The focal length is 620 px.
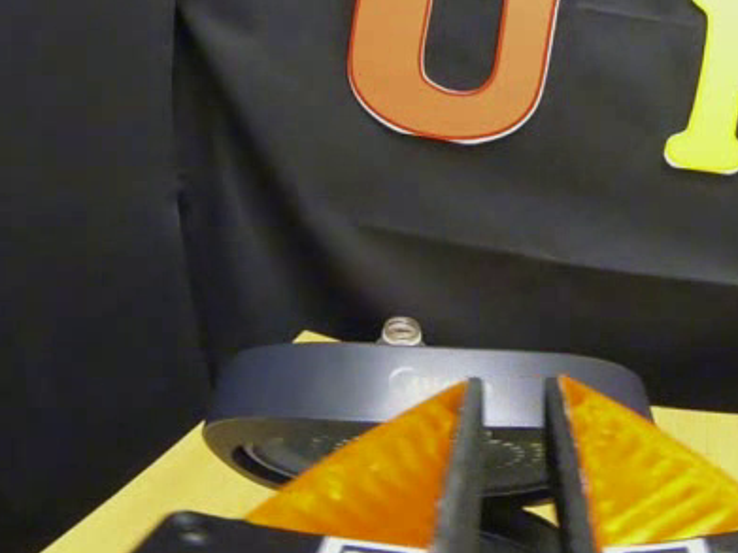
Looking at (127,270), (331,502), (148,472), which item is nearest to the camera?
(331,502)

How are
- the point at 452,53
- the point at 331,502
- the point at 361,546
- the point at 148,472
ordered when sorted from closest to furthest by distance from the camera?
the point at 361,546 → the point at 331,502 → the point at 148,472 → the point at 452,53

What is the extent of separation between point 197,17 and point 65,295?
493 millimetres

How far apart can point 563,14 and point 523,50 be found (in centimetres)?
7.4

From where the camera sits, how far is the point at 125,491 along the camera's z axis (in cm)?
55.6

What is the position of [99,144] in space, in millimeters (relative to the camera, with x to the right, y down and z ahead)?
(-388, -178, 773)

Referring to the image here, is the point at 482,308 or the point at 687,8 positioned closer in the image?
the point at 687,8

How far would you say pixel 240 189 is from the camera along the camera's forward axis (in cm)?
90.3

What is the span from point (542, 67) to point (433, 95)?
0.150m

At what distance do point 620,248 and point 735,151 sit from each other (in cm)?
21.1

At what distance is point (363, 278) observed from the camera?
0.862m

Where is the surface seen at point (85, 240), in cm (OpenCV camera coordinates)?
(-41.5, -3.1, 81.4)

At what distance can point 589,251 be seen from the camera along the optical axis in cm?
75.5

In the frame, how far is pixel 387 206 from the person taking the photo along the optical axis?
82.2cm

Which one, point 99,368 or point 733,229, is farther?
point 99,368

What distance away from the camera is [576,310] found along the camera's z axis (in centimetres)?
79.0

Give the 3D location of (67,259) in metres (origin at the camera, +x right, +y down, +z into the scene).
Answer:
(-0.440, 0.003, 0.801)

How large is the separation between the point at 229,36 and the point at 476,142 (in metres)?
0.392

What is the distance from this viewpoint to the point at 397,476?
119 mm

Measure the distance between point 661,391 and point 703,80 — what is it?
1.690ft

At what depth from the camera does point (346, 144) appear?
809mm

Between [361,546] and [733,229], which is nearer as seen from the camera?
[361,546]

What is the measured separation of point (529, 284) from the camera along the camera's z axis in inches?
31.31
